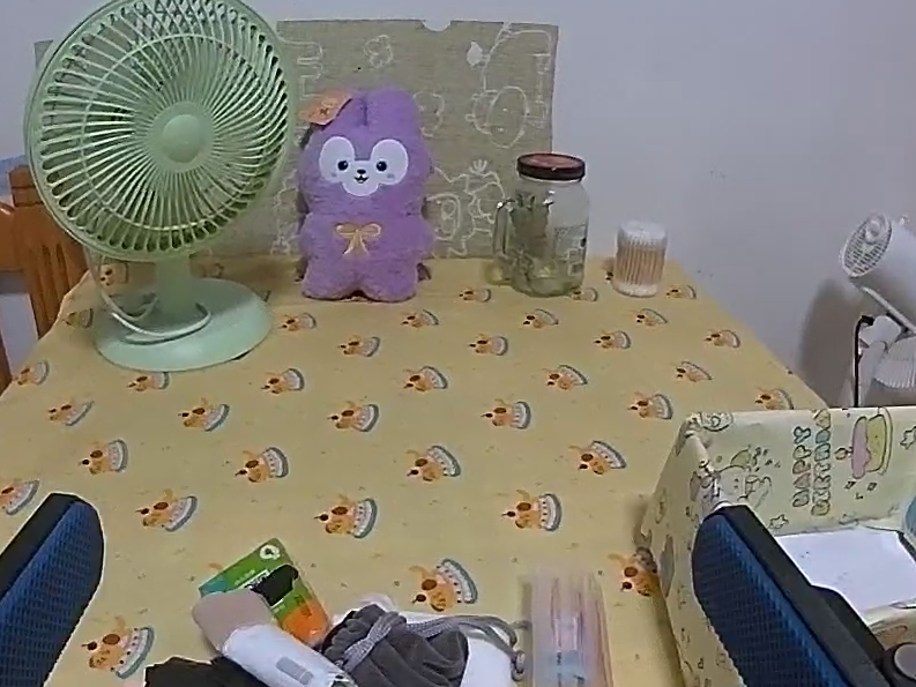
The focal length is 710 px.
### If this photo is mirrored horizontally, which side of the mint-green plastic desk fan will the purple plush bunny be on, left or right?
[A] left
[B] right
[A]

### If the photo were cut vertically halfway between the purple plush bunny and the mint-green plastic desk fan, would the mint-green plastic desk fan be on the left or right piece?
[A] right
[B] left
[B]

### Which side edge of the image, left or right, would the small cotton-swab tub seen at <641, 256> reach first if pushed sideways along the shortest route out?
[A] right
[B] left
[A]

